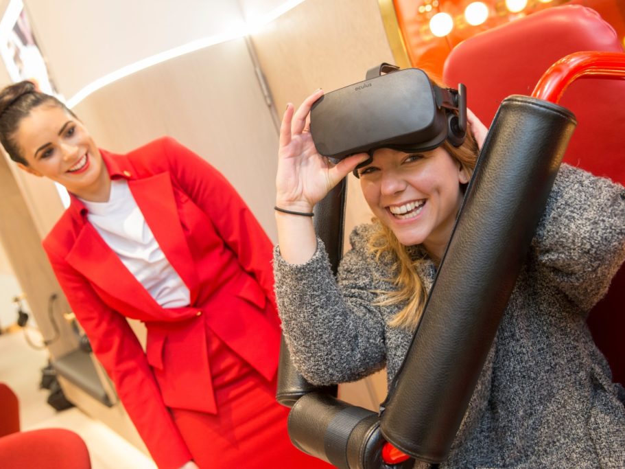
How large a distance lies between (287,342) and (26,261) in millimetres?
4086

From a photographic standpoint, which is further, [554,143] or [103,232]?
[103,232]

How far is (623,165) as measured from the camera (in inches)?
37.5

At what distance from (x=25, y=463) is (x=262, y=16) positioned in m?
1.58

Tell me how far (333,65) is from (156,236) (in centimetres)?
72

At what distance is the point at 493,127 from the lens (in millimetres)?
719

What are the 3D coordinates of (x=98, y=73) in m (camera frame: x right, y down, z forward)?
(-0.78, -0.58, 2.09)

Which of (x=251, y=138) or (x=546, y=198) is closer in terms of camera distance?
(x=546, y=198)

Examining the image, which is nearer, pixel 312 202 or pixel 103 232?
pixel 312 202

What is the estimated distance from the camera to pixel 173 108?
2042 mm

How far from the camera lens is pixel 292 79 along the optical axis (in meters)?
1.95

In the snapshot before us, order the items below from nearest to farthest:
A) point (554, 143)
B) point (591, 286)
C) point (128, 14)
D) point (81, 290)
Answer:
point (554, 143), point (591, 286), point (81, 290), point (128, 14)

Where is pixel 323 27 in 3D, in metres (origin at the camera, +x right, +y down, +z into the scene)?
(0.03, -0.60, 1.67)

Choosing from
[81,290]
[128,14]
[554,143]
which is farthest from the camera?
[128,14]

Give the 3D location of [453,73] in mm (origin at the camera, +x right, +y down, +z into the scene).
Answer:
(268, -307, 1111)

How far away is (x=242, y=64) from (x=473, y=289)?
1.62 m

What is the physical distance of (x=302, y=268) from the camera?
94 centimetres

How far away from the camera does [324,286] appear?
96cm

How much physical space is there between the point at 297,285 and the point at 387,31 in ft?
2.64

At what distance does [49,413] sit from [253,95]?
362 cm

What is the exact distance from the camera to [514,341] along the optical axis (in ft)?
3.07

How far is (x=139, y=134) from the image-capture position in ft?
6.86

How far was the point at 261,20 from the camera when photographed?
1999mm
